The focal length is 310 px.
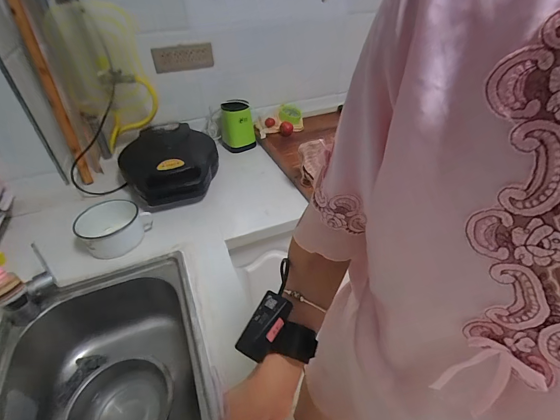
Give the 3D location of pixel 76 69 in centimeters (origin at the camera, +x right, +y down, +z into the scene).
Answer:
(-59.7, -41.3, 89.6)

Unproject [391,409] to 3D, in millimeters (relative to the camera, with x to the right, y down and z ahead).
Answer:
(129, 231, 353)

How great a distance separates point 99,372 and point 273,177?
69.4 cm

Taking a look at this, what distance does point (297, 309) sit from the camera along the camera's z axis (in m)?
0.356

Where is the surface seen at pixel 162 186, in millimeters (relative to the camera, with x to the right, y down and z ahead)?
(-345, -69, 895)

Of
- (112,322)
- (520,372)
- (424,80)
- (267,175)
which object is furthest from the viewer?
(267,175)

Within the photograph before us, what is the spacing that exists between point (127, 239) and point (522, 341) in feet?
2.603

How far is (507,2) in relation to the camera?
140mm

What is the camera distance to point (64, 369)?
2.360 ft

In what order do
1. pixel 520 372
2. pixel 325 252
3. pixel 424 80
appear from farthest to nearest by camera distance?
pixel 325 252 → pixel 520 372 → pixel 424 80

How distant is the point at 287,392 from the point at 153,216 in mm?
695

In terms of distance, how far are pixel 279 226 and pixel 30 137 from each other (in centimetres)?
72.6

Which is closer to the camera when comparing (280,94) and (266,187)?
(266,187)

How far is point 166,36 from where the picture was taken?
0.959 metres

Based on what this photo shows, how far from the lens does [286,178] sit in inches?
40.83

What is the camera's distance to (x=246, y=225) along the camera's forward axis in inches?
34.55

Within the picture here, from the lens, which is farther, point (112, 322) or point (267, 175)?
point (267, 175)

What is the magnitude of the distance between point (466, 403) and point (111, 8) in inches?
40.25

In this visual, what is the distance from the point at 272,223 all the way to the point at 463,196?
2.348 ft

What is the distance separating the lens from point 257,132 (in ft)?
4.169

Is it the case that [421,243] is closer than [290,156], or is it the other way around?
[421,243]

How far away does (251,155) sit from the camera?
121.0 centimetres

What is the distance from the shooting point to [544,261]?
161 millimetres
